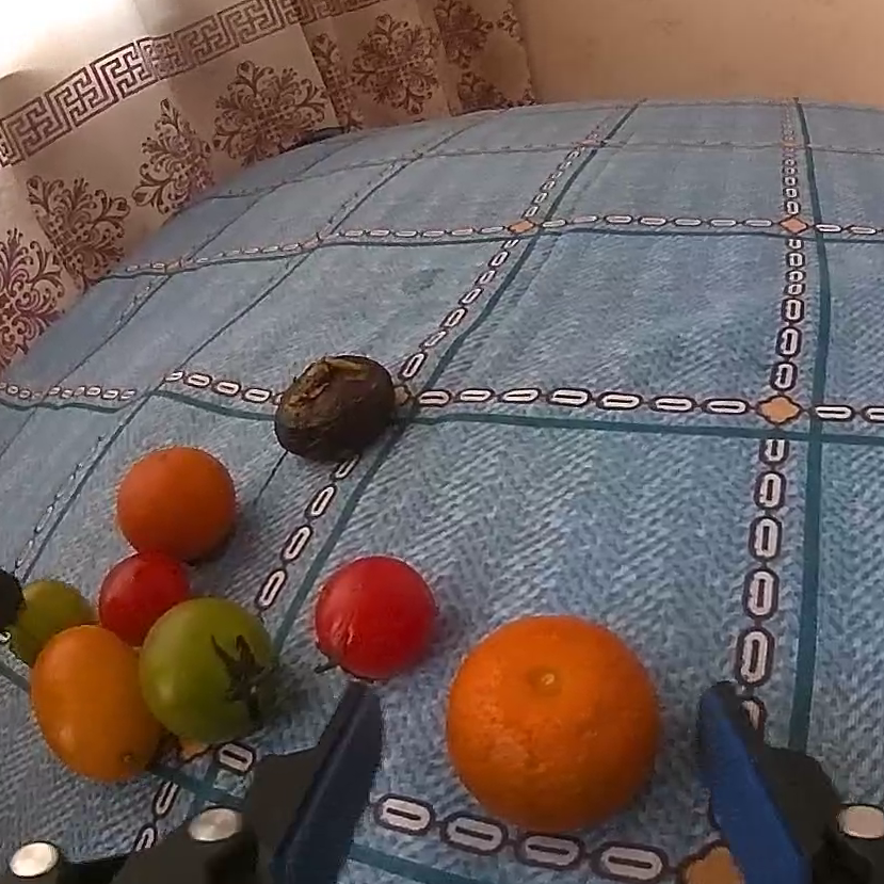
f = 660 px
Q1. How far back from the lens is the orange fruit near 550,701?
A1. I'd estimate 0.105 m.

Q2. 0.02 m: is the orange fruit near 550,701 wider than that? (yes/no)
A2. Yes.

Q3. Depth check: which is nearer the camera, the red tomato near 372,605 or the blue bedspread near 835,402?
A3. That's the red tomato.

